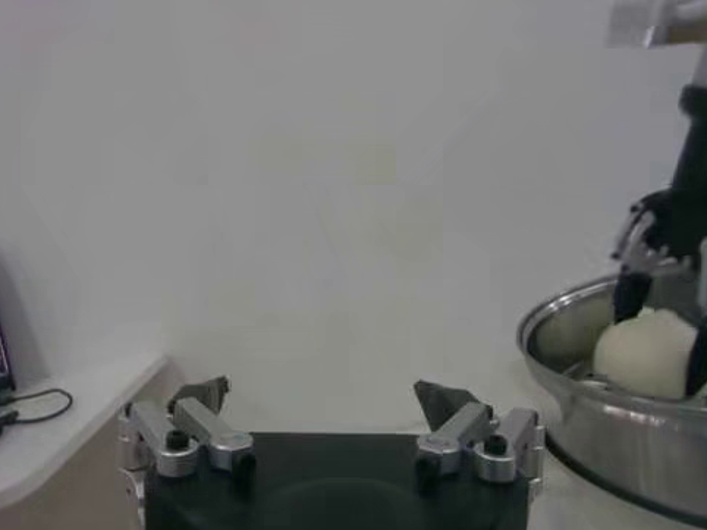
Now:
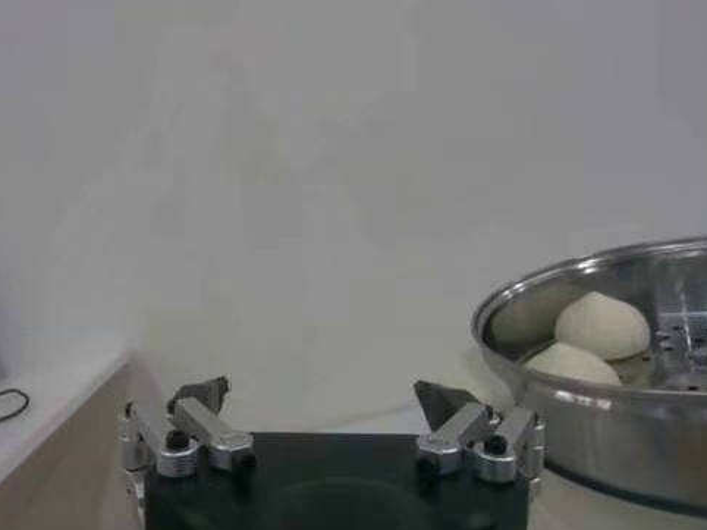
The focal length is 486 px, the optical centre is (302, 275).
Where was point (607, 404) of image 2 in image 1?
[662, 421]
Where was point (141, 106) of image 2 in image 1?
[184, 116]
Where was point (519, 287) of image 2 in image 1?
[565, 299]
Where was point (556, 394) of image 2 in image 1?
[605, 408]
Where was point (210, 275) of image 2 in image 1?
[247, 282]
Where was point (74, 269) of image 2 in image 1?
[115, 273]
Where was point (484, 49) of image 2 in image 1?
[527, 59]
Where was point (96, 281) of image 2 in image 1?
[136, 285]
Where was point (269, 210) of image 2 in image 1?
[306, 219]
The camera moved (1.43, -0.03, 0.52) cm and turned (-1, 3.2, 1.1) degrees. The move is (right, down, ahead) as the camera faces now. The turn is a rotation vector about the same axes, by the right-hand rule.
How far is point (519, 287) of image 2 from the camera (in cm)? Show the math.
Match in image 1: (565, 299)
Lens distortion: small
Without the rotation = (565, 299) rotated by (1, -3.2, -1.1) degrees = (531, 285)
Shift in x = 531 − 519 = 12 px
Pixels from centre = 531 − 302 = 229 px
Depth = (focal length × move right − pixels from centre × move ahead) ÷ shift = (486 × 1.43 − 229 × 0.52) ÷ 12 = (694.98 − 119.08) ÷ 12 = 575.9 ÷ 12 = 48.0 cm
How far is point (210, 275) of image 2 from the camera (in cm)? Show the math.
Match in image 1: (247, 282)
Lens distortion: small
Without the rotation = (247, 282) rotated by (1, -3.2, -1.1) degrees = (219, 275)
Shift in x = 219 − 210 = 9 px, too small to triangulate
Estimated depth ≈ 73.7 cm
